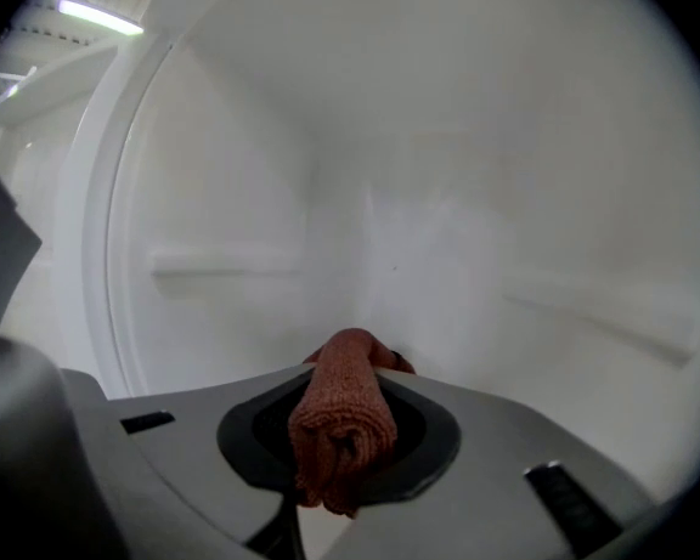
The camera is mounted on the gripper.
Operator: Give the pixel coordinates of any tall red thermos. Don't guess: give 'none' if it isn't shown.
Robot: none
